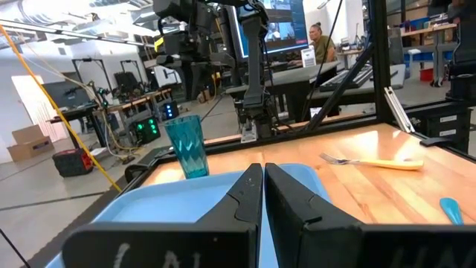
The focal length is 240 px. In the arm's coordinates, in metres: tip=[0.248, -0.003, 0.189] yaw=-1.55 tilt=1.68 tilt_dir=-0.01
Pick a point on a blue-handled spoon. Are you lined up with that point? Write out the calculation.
Blue-handled spoon: at (448, 204)
Where the gripper would land if lowered straight down: below the picture
Error right in the picture ≈ 0.259 m
Error up in the picture ≈ 0.215 m
Picture right, in the arm's axes = (cos(yaw), sin(yaw)) = (cos(-1.55), sin(-1.55)) = (0.021, -1.000)
Picture up, in the arm's axes = (-sin(yaw), cos(yaw)) = (1.000, 0.021)
Move = error right * picture right + error up * picture up = 0.259 * (0.021, -1.000) + 0.215 * (1.000, 0.021) = (0.220, -0.254) m
Target = tip + move = (0.248, -0.003) + (0.220, -0.254) = (0.468, -0.257) m
Length of the move = sqrt(0.220^2 + (-0.254)^2) = 0.336 m
Lined up (within 0.02 m)? 0.336 >= 0.02, so no
